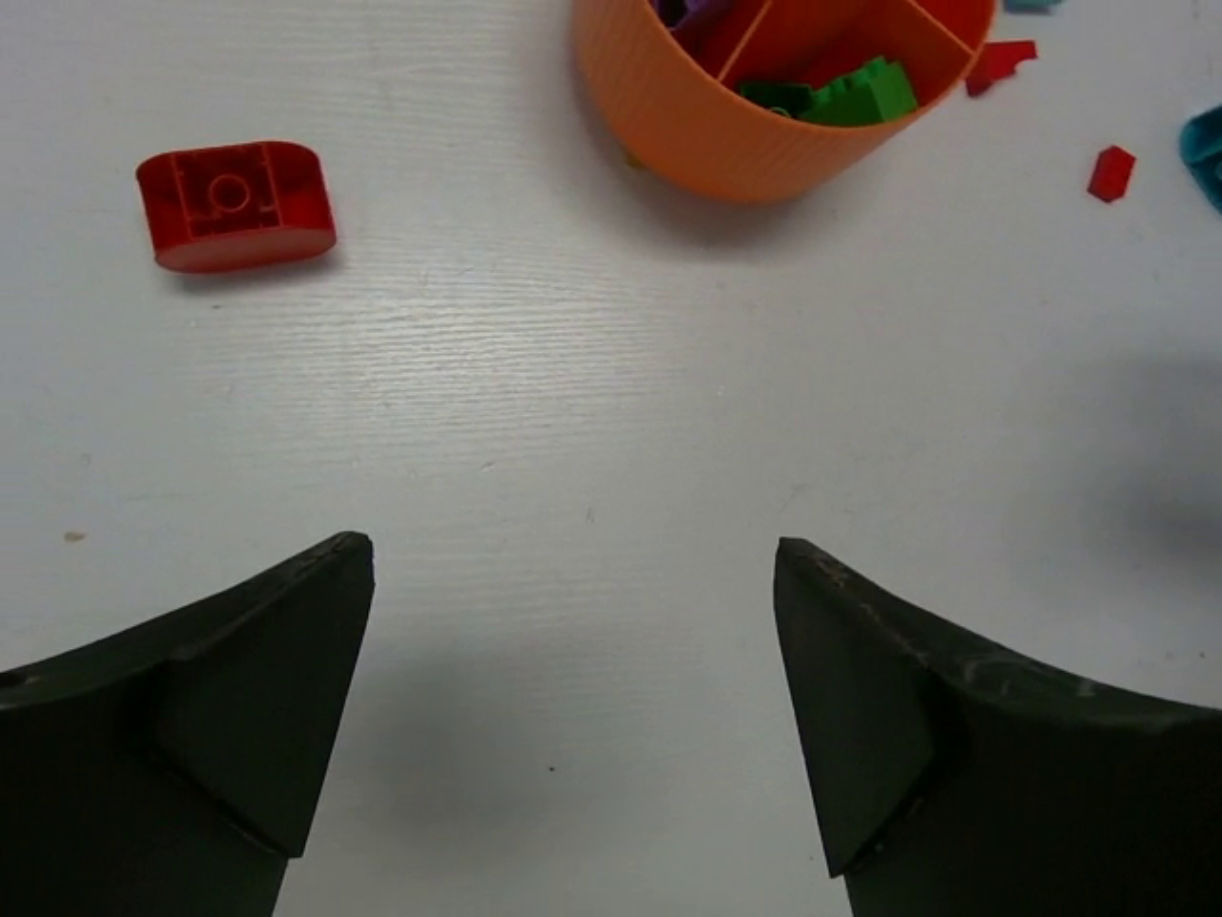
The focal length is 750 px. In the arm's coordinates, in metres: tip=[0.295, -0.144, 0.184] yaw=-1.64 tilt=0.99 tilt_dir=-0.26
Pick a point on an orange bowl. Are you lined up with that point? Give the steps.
Orange bowl: pixel (694, 132)
Where the gripper would land, going straight down: (474, 536)
Offset right in the picture ≈ 0.068 m
Offset up in the picture ≈ 0.147 m
Picture right, in the arm's axes = (cos(yaw), sin(yaw)) = (cos(-1.64), sin(-1.64)) = (-0.069, -0.998)
Picture up, in the arm's axes = (-sin(yaw), cos(yaw)) = (0.998, -0.069)
Move = offset right × picture right + offset up × picture up = 0.068 × (-0.069, -0.998) + 0.147 × (0.998, -0.069) = (0.142, -0.078) m
Target = tip + move = (0.295, -0.144) + (0.142, -0.078) = (0.437, -0.222) m
Distance to move = √(0.142² + (-0.078)²) = 0.162 m
Lined up (within 0.02 m)? 0.162 ≥ 0.02, so no
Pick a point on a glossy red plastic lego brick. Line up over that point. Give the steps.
Glossy red plastic lego brick: pixel (226, 209)
Where the gripper would land, going straight down: (474, 536)
Offset right in the picture ≈ -0.093 m
Offset up in the picture ≈ 0.115 m
Picture right, in the arm's axes = (cos(yaw), sin(yaw)) = (cos(-1.64), sin(-1.64)) = (-0.069, -0.998)
Picture up, in the arm's axes = (-sin(yaw), cos(yaw)) = (0.998, -0.069)
Move = offset right × picture right + offset up × picture up = -0.093 × (-0.069, -0.998) + 0.115 × (0.998, -0.069) = (0.121, 0.085) m
Target = tip + move = (0.295, -0.144) + (0.121, 0.085) = (0.416, -0.059) m
Distance to move = √(0.121² + 0.085²) = 0.148 m
Lined up already (within 0.02 m)? 0.148 ≥ 0.02, so no
